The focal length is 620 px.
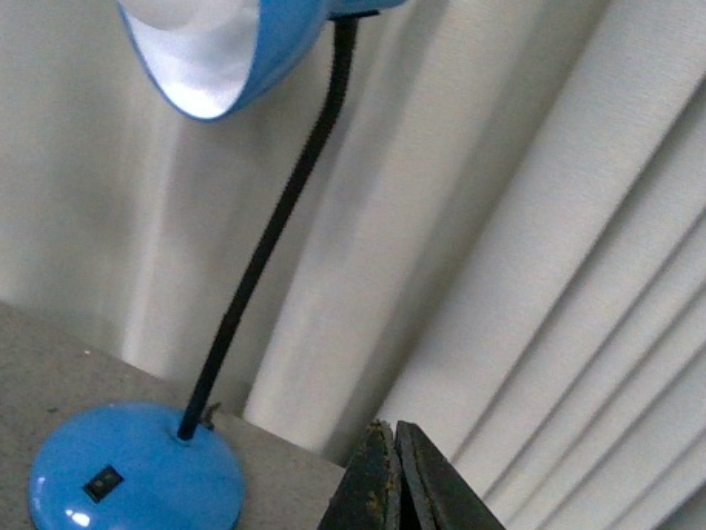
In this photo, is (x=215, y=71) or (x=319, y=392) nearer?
(x=215, y=71)

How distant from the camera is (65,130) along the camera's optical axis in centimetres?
45.1

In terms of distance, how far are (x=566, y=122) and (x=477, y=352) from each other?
0.153 metres

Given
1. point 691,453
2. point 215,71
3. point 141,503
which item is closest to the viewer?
point 215,71

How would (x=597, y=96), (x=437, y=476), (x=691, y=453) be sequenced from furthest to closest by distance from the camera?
1. (x=691, y=453)
2. (x=597, y=96)
3. (x=437, y=476)

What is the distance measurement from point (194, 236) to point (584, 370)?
280 millimetres

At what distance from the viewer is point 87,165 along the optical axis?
0.477 meters

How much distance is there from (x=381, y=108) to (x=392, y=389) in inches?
8.77

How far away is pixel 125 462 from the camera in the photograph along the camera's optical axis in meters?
0.386

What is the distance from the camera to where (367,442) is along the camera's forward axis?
0.090 metres

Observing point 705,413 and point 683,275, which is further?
point 705,413

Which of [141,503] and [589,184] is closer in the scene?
[589,184]

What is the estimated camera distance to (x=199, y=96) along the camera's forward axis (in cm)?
24.9

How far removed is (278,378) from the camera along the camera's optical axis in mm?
471

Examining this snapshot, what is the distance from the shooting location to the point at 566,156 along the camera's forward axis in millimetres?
344

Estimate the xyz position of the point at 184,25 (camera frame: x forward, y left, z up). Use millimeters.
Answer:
(233, 64, 90)

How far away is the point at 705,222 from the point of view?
334 millimetres

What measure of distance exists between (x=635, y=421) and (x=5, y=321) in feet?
1.596

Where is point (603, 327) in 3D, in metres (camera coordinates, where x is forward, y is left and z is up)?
(0.374, -0.151, -0.038)

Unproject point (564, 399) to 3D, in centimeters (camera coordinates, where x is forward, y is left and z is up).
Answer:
(40.8, -14.1, -9.0)

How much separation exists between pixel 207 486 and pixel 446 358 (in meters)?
0.185

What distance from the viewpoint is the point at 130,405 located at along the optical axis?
441mm

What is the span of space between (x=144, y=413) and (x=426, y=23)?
0.318 m
